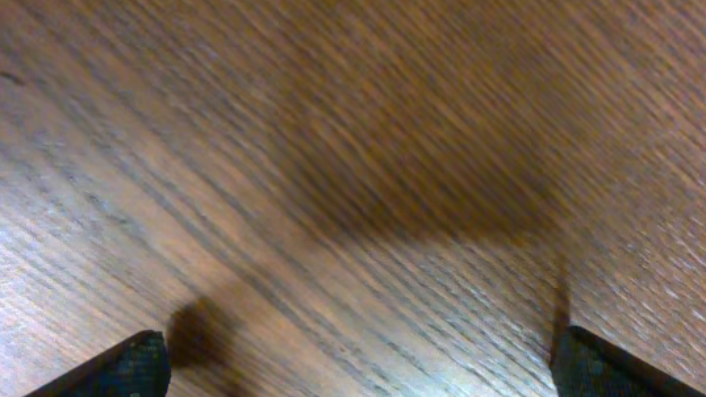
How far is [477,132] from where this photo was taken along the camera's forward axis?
0.287ft

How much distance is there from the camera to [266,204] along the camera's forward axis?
9.3 centimetres

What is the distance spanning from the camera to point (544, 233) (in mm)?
91

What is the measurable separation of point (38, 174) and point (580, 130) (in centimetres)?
11.6

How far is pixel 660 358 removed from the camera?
0.312 feet

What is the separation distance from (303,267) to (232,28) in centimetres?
5.2

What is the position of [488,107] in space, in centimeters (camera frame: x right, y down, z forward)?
(2.8, -1.9, 8.6)

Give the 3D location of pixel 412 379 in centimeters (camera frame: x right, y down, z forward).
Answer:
(1.4, 4.2, 9.9)

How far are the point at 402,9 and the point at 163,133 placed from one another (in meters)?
0.06

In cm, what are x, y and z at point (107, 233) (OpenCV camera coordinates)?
(-5.4, 0.8, 9.5)

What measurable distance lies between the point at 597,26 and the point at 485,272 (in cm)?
5.5

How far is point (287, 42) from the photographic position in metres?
0.09

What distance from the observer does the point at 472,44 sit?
0.276ft

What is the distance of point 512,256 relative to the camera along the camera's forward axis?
9.2 centimetres

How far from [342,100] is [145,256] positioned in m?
0.06

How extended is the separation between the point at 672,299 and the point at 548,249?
0.101 ft

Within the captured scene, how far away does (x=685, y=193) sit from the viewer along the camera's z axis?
0.09 metres

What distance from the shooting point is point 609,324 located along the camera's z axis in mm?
94
